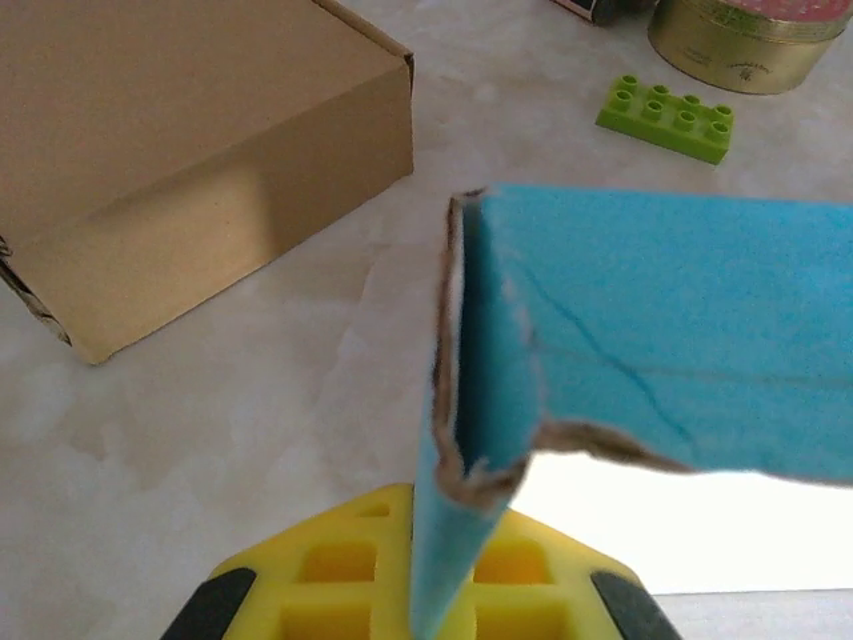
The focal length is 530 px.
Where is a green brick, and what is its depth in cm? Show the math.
Location: (676, 123)
Endpoints: (608, 97), (729, 138)
Apparent span = sqrt((729 - 608)^2 + (138 - 97)^2) = 128 px
True span: about 6.1 cm
Depth = focal length * true span / apparent span = 530 * 6.1 / 128 = 25.3 cm
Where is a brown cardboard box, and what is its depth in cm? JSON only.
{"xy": [188, 136], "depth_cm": 16.2}
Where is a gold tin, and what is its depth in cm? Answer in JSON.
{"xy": [736, 50], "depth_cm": 27.8}
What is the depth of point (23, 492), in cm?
14.8
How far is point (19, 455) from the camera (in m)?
0.154
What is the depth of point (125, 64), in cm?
17.9
